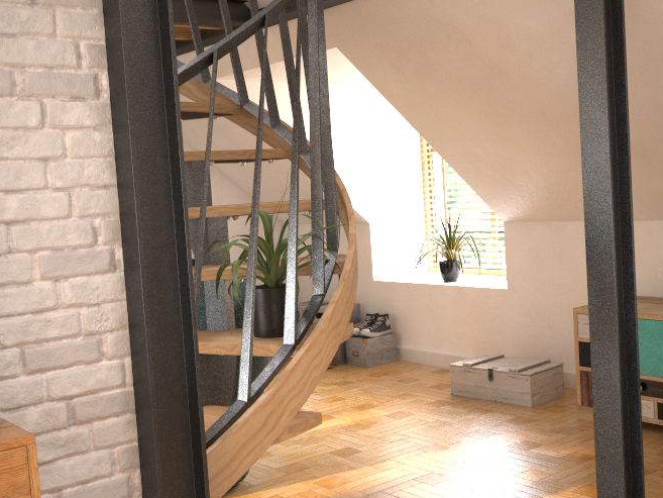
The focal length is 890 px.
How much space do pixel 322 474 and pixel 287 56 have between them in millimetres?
1992

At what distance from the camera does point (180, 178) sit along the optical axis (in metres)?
2.27

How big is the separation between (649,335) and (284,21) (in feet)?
7.94

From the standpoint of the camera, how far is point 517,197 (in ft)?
18.6

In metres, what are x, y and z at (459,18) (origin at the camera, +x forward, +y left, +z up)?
(4.40, -0.64, 1.14)

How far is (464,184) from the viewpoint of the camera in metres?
7.26

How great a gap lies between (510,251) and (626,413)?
2616mm

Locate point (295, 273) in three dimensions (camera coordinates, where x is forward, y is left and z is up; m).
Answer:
(2.88, 0.11, -0.08)

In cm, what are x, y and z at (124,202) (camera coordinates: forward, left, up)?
(224, 51, 11)

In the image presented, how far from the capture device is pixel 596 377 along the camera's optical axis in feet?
11.4

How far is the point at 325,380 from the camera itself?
6.50 metres

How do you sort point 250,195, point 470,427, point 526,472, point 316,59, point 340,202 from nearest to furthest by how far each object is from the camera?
point 316,59
point 340,202
point 526,472
point 470,427
point 250,195

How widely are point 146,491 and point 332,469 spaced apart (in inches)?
88.3

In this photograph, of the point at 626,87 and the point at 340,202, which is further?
the point at 340,202

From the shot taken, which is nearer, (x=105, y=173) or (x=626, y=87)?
(x=105, y=173)

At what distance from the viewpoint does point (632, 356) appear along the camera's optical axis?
3.47 m

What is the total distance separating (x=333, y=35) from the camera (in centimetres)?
509

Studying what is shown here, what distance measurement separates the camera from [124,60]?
7.12 ft

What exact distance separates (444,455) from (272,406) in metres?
2.04

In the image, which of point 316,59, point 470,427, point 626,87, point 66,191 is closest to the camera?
point 66,191

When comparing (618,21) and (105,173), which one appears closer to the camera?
(105,173)

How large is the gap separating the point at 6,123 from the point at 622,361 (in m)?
2.45

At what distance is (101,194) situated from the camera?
88.3 inches
